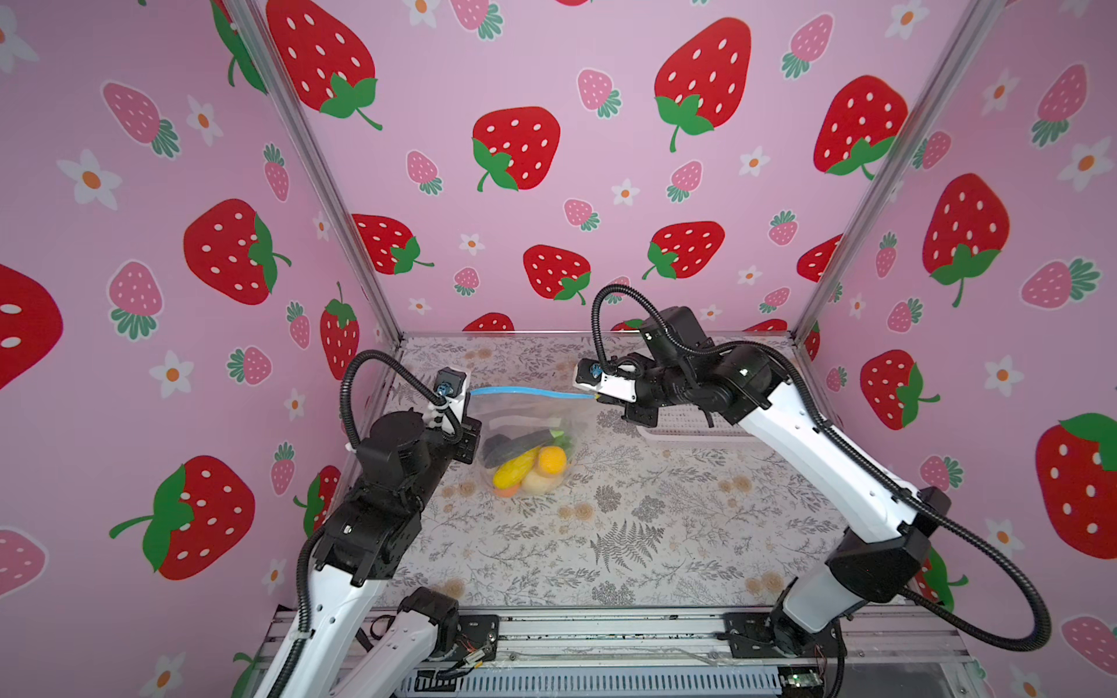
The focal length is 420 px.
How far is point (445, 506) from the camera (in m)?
0.92
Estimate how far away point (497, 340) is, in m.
1.23
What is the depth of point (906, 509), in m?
0.42
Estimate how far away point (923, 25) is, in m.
0.72
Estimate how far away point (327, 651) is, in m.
0.41
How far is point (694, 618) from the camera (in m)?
0.79
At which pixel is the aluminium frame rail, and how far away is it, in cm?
(541, 655), 74.3 cm
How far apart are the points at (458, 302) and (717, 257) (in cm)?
70.1
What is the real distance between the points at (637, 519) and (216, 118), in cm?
100.7
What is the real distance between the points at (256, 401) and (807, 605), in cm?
94.3
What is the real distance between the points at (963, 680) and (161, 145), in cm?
147.2
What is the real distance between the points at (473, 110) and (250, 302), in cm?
54.0
